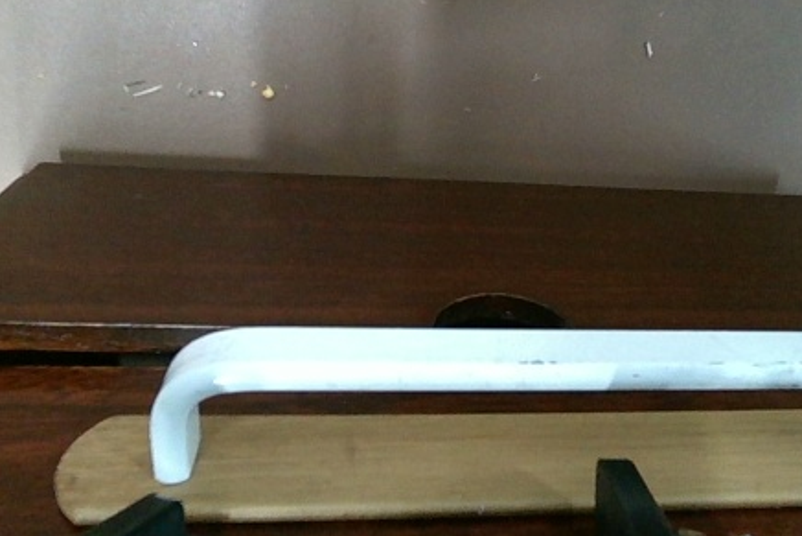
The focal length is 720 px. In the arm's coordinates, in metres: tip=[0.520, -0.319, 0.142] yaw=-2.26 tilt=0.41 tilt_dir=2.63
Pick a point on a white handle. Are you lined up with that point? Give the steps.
White handle: pixel (240, 360)
Where the gripper would land: (378, 187)
Offset right in the picture ≈ -0.027 m
Offset up in the picture ≈ 0.040 m, ignoring height (the point only appears below the landing spot because of the viewpoint)
Picture right, in the arm's axes = (cos(yaw), sin(yaw)) = (cos(-2.26), sin(-2.26)) = (-0.636, -0.772)
Picture up, in the arm's axes = (-sin(yaw), cos(yaw)) = (0.772, -0.636)
Move = offset right * picture right + offset up * picture up = -0.027 * (-0.636, -0.772) + 0.040 * (0.772, -0.636) = (0.048, -0.005) m
Target = tip + move = (0.520, -0.319) + (0.048, -0.005) = (0.568, -0.324) m
Length of the move = sqrt(0.048^2 + (-0.005)^2) = 0.048 m
Lined up (within 0.02 m)? 0.048 >= 0.02, so no
